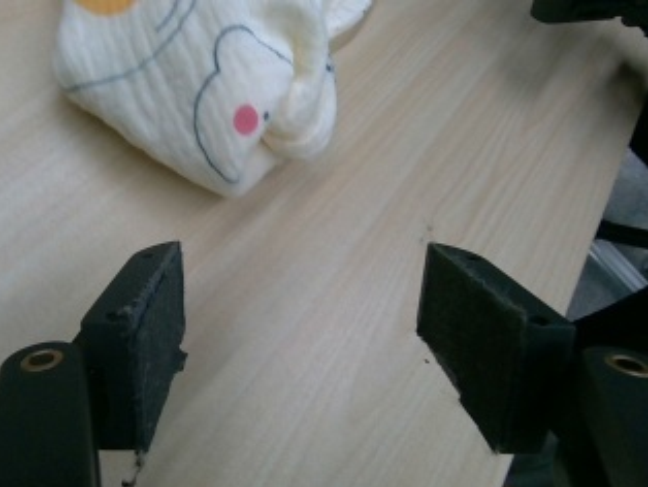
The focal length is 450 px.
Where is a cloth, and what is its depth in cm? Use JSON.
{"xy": [201, 75], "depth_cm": 13.4}
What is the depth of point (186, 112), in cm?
13.6
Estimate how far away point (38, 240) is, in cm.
14.2
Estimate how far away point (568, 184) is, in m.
0.26
